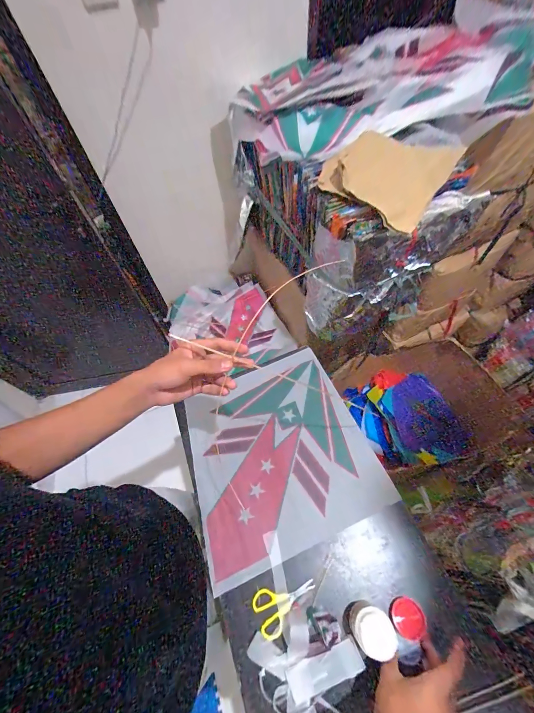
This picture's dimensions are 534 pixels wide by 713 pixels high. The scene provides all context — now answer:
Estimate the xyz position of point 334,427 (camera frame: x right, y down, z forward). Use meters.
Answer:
(0.160, 0.168, 0.657)

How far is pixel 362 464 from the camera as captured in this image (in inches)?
24.31

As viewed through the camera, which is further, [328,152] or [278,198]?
[278,198]

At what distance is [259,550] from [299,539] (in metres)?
0.08

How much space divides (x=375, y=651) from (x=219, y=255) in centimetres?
114.8

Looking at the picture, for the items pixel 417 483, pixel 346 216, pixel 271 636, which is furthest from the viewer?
pixel 417 483

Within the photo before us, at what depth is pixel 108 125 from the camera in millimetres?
670

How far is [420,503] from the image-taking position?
3.276 feet

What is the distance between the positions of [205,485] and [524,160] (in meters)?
1.07

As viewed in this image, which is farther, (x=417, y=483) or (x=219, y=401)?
(x=417, y=483)

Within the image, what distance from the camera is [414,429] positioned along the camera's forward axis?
1138mm

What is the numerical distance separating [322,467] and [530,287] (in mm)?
1171

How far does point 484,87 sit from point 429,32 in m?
0.34

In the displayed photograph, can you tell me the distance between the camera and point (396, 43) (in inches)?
30.19

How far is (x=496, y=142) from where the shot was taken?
0.60 m

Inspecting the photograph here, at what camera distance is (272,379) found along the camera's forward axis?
740mm

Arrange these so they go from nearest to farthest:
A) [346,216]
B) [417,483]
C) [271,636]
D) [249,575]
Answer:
1. [271,636]
2. [249,575]
3. [346,216]
4. [417,483]

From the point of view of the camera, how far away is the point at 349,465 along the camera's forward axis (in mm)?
622

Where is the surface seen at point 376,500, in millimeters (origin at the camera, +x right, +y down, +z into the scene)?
(226, 298, 576)

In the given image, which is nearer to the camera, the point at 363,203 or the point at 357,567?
the point at 357,567

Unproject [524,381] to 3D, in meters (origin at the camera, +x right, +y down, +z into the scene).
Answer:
(1.066, 0.103, 1.151)

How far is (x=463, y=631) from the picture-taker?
0.49 metres

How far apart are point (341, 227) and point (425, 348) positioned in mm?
819
